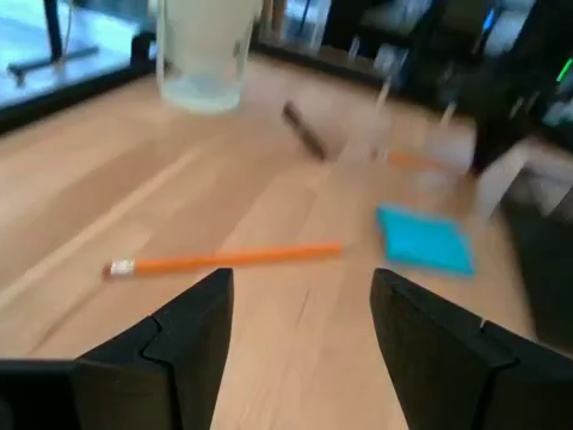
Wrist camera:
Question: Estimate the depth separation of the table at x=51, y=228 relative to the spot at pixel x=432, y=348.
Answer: 197 mm behind.

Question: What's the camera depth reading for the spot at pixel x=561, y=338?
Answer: The camera is 293 mm from the spot at pixel x=561, y=338.

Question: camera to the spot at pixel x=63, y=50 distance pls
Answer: It's about 2659 mm away.

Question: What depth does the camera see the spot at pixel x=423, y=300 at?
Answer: Around 84 mm.

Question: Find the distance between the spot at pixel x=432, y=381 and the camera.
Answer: Estimated at 70 mm.

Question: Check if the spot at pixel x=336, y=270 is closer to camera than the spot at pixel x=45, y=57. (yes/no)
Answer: Yes.

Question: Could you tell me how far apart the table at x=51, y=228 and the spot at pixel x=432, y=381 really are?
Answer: The distance is about 279 mm.

